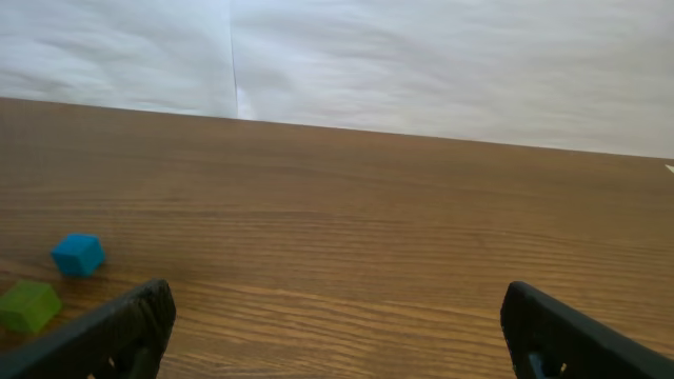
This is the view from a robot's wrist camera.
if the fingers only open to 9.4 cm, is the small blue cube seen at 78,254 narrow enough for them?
Yes
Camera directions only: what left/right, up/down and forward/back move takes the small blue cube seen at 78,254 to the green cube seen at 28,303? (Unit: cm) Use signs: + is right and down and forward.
(-0.3, 2.9, -4.5)
